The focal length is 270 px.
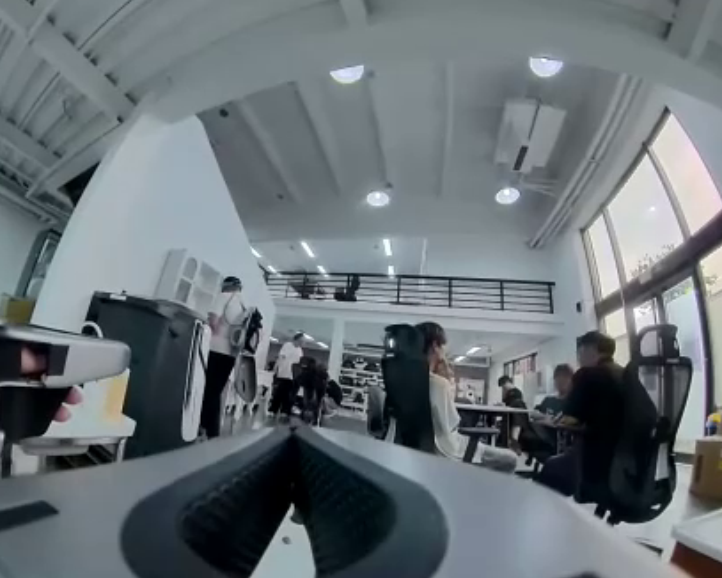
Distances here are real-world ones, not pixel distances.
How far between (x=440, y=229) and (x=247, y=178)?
5027mm

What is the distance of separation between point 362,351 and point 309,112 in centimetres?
542.7

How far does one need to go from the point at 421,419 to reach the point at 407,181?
596.7 cm

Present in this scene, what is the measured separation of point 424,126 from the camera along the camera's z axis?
4976 millimetres

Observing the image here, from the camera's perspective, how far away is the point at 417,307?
6135mm

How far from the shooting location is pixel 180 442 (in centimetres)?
117.0

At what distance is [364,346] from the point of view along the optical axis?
6.47 m

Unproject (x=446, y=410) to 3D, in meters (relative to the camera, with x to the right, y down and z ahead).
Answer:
(0.440, 0.594, 1.284)

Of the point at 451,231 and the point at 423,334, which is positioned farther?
the point at 451,231

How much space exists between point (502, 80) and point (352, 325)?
5790 millimetres

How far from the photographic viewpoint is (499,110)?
14.447ft

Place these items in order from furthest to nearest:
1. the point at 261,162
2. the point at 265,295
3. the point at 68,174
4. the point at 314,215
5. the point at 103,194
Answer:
1. the point at 314,215
2. the point at 261,162
3. the point at 265,295
4. the point at 68,174
5. the point at 103,194

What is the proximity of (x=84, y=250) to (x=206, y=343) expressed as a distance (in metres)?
0.92

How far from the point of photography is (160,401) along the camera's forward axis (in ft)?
3.44

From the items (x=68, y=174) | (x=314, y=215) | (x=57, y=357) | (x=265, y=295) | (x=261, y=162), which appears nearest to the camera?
(x=57, y=357)

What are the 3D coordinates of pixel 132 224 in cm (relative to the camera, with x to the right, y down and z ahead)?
(-209.1, -63.7, 187.7)

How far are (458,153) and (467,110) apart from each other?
3.227 feet

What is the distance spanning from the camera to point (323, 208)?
6892 millimetres

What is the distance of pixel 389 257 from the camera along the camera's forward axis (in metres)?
7.41

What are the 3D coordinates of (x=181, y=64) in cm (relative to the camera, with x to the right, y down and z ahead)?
(-110.0, -154.9, 122.0)

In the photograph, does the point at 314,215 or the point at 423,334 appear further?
the point at 314,215

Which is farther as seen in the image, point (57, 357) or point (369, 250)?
point (369, 250)

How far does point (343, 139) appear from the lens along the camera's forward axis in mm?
5396
